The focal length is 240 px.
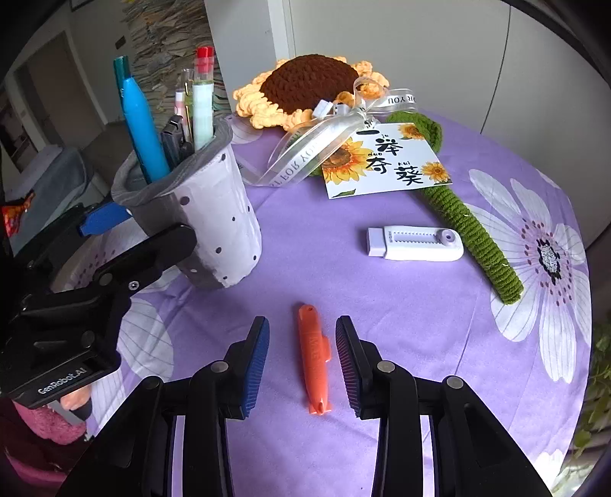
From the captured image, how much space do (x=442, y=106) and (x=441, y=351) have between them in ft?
1.869

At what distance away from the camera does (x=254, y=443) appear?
0.365 ft

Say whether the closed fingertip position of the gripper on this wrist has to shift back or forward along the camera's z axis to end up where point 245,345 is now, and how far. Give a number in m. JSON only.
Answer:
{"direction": "back", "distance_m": 0.040}

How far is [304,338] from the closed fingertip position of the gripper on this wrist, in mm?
13

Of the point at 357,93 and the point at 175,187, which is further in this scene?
the point at 357,93

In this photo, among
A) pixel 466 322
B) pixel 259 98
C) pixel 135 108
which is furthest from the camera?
pixel 259 98

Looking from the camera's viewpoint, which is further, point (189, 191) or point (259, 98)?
point (259, 98)

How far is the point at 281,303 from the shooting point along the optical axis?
157 mm

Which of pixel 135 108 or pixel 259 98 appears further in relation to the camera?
pixel 259 98

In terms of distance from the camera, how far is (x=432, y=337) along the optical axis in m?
0.136

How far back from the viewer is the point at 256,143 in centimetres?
26.0

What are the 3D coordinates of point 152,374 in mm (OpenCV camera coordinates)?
(-113, 84, 134)

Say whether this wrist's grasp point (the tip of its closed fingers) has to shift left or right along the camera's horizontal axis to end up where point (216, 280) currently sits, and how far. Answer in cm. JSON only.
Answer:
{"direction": "left", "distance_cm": 6.0}

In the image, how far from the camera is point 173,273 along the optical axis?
6.89 inches

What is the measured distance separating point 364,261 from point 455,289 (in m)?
0.076

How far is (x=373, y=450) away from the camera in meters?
0.103

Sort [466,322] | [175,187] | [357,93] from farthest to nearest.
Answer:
[357,93], [466,322], [175,187]

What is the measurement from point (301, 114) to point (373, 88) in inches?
3.52

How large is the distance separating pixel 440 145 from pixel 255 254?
0.790 ft

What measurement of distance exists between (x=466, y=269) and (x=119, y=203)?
0.232 metres

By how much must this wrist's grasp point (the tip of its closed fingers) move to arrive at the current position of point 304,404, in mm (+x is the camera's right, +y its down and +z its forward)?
(0, 49, -6)

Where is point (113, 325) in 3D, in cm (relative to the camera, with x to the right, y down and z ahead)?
(-7.3, 2.4, 6.6)

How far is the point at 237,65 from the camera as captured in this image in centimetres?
50.6

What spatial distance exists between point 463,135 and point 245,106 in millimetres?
312

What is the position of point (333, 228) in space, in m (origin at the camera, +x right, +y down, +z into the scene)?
(0.023, -0.026, 0.185)

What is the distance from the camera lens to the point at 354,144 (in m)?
0.193

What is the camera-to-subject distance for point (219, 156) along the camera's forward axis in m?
0.095
